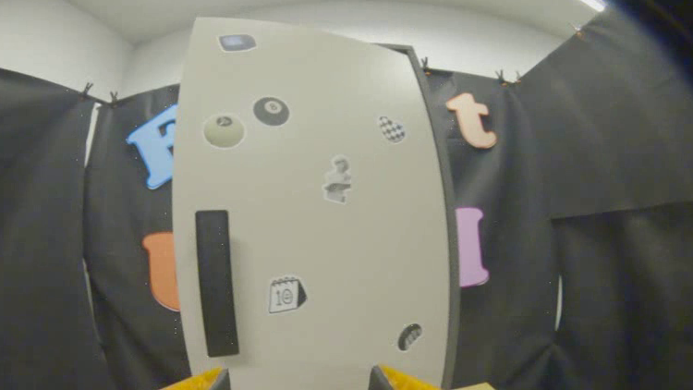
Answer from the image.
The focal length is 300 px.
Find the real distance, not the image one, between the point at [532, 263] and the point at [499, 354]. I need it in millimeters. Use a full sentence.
The point at [499, 354] lies at a distance from the point at [532, 263] of about 404 mm.
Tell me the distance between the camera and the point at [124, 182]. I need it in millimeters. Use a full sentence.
From the lens, the point at [124, 182] is about 935 mm away.
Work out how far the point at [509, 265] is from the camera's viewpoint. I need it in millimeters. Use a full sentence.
The range from the camera to the point at [509, 265] is 967 mm.
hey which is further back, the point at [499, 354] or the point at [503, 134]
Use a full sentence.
Between the point at [499, 354] and the point at [503, 134], the more distant from the lens is the point at [503, 134].
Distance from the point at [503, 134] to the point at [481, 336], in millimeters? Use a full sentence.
The distance from the point at [481, 336] to the point at [503, 134] is 891 mm.
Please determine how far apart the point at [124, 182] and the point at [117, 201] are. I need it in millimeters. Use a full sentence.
The distance of the point at [124, 182] from the point at [117, 201] is about 91 mm.
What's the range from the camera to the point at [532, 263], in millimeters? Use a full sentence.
The range from the camera to the point at [532, 263] is 971 mm.
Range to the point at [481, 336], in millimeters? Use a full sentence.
In this image, the depth of the point at [481, 336] is roughly 899 mm.
